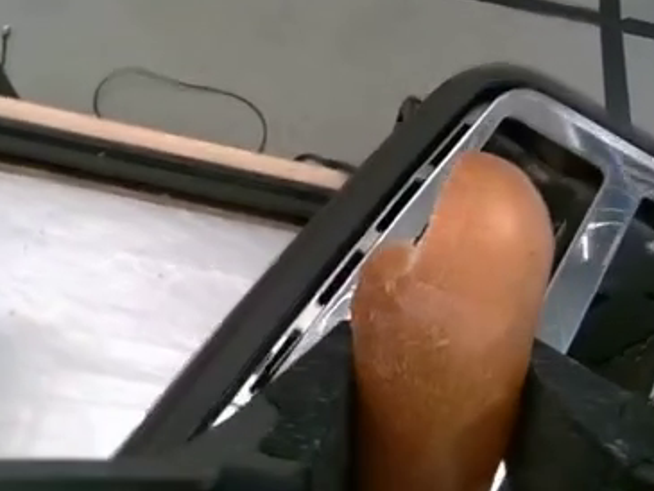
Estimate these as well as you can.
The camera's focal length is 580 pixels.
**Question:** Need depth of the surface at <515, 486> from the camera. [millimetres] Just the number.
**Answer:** 91

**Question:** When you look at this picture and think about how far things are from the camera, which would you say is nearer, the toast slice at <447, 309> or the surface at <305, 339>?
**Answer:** toast slice at <447, 309>

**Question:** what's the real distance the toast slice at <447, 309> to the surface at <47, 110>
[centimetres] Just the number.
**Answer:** 37.7

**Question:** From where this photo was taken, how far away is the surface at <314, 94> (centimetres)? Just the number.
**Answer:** 157.1

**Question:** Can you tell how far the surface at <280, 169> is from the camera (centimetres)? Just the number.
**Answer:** 36.8

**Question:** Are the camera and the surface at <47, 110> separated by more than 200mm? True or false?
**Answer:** True.

